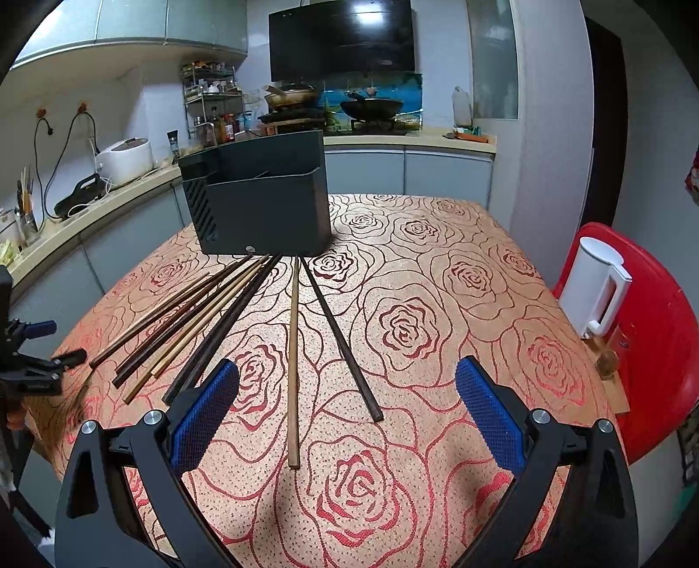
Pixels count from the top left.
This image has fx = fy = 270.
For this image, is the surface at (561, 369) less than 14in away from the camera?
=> yes
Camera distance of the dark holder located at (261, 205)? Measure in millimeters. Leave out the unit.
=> 327
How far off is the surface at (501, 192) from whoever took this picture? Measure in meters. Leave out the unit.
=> 0.874
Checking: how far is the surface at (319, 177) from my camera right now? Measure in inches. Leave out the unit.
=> 13.0
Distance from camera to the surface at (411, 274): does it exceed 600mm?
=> no
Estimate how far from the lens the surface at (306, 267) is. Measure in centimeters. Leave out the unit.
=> 33.4
